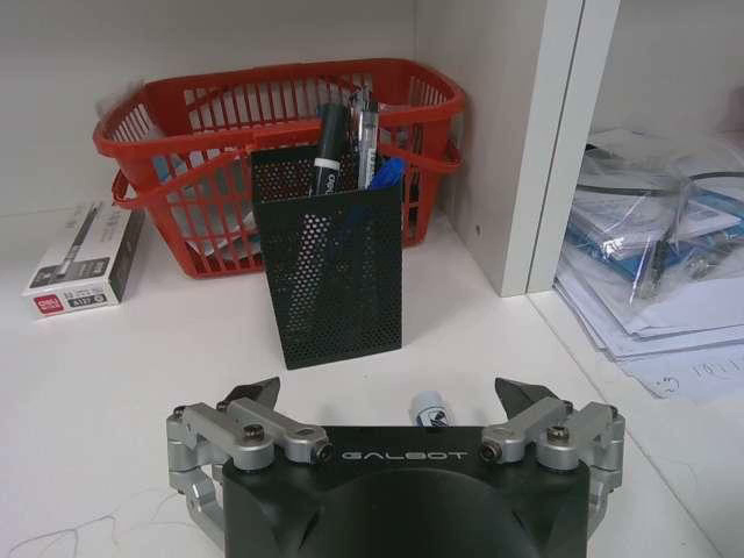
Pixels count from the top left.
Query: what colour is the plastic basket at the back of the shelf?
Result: The basket is red.
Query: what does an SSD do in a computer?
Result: Stores data on flash memory.
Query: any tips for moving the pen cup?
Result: Keep it upright so nothing spills out.
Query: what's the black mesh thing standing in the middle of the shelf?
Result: It's a pen holder with some pens and a marker in it.
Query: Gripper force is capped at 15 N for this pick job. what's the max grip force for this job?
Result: The grip force is capped at 15 N.
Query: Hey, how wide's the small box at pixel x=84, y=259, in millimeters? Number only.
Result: 68
